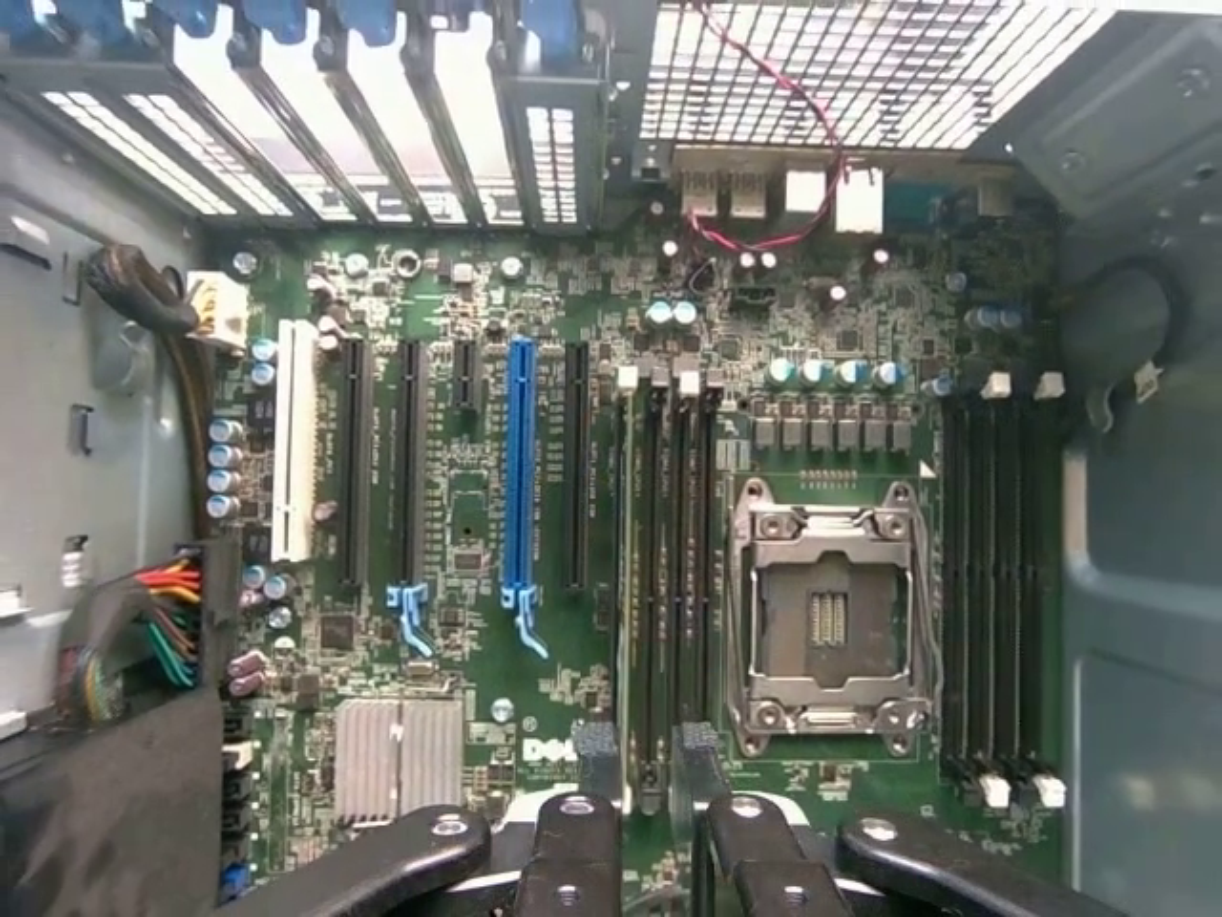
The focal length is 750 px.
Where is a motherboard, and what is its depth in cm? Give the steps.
Location: (642, 478)
Endpoints: (244, 555), (1055, 528)
Size in pixels = √((1055 − 244)² + (555 − 528)²) = 811 px
True size ≈ 31.2 cm
Distance = focal length × true size / size in pixels = 750 × 31.2 / 811 = 28.9 cm
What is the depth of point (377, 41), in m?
0.175
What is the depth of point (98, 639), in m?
0.211
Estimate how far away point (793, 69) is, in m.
0.210
